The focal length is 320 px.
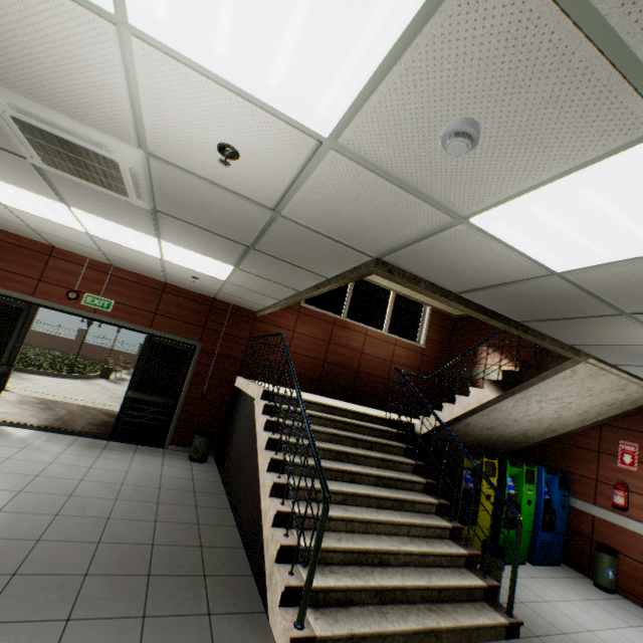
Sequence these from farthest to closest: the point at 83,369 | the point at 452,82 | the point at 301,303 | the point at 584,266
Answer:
1. the point at 83,369
2. the point at 301,303
3. the point at 584,266
4. the point at 452,82

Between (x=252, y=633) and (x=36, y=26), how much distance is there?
4.10 meters

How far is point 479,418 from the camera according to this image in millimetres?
5754

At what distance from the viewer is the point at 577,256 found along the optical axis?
7.13ft

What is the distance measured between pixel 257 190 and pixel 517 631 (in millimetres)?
5066

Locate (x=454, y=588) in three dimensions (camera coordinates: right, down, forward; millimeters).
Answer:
(1422, 2849, 3434)

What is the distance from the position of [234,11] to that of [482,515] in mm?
6338

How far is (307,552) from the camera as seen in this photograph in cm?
275

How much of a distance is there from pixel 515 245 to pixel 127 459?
6412 mm

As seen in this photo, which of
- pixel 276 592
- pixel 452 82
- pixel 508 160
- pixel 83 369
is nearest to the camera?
pixel 452 82

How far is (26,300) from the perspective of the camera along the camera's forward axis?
604 centimetres

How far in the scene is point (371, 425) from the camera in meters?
5.54

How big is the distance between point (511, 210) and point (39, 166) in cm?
371

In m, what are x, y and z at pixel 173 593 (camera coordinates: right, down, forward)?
(-1.29, 2.37, 2.80)

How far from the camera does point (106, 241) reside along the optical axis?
15.8 ft

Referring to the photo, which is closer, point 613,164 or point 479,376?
point 613,164

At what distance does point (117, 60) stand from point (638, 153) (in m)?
2.38

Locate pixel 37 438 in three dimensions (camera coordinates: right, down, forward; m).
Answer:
(-4.80, 1.98, 5.44)

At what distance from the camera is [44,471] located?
4363mm

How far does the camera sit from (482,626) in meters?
3.18

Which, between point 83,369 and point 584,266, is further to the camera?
point 83,369

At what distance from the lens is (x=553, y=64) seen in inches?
43.6

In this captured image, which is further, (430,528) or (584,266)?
(430,528)
